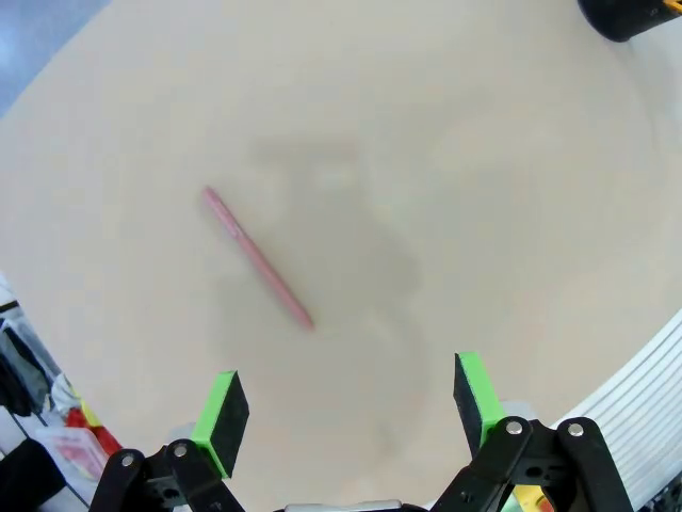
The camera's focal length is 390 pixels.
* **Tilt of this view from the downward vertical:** 9 degrees
